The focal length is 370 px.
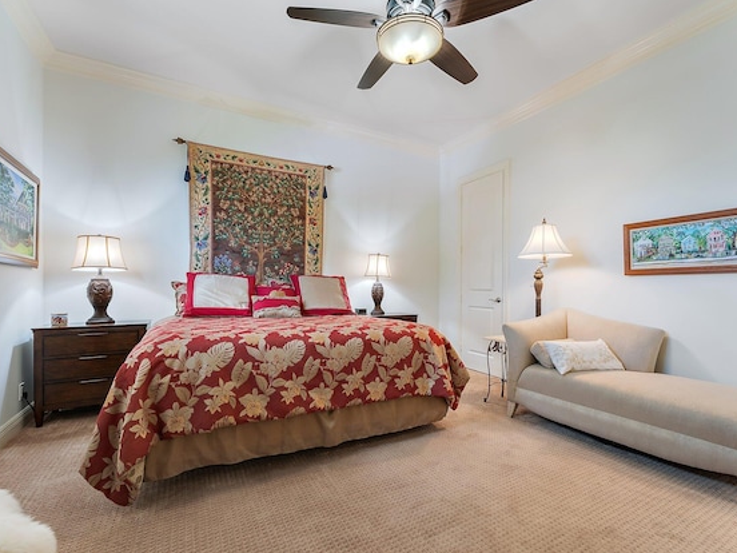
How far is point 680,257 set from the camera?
8.06 ft

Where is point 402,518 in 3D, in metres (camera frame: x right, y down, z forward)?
(0.15, 1.04, 1.59)

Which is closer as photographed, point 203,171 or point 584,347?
point 584,347

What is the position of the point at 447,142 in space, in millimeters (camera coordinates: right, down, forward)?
(1035, -1727, 4745)

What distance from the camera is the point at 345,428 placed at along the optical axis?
7.39ft

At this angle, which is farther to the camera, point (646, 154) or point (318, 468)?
point (646, 154)

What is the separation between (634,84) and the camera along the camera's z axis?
2.79 meters

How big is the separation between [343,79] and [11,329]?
3.13 metres

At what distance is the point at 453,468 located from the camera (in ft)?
6.62

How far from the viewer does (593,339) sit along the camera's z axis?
2773 millimetres

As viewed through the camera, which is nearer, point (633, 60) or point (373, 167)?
point (633, 60)

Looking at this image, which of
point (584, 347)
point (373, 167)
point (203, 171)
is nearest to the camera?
point (584, 347)

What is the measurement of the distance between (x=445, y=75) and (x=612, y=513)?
327cm

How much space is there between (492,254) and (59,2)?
4.06 metres

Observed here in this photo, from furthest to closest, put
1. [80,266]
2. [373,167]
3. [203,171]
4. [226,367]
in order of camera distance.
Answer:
1. [373,167]
2. [203,171]
3. [80,266]
4. [226,367]

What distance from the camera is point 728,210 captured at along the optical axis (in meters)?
2.23

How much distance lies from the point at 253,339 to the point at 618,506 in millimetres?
1947

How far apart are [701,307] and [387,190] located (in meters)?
3.31

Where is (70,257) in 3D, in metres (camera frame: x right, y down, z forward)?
(-2.49, -0.16, 3.28)

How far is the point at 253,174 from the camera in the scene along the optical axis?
12.8 ft

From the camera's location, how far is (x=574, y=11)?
243cm

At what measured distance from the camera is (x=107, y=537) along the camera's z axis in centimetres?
153

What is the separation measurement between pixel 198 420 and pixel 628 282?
10.1ft
